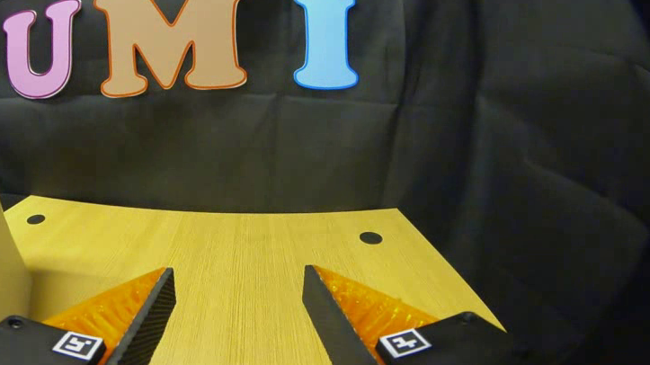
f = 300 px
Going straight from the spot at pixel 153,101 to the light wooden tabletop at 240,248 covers 44cm.
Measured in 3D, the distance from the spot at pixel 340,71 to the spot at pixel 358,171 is 30cm.
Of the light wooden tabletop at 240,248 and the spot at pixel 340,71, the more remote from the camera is the spot at pixel 340,71.
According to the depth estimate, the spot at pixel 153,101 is 58cm from the camera.
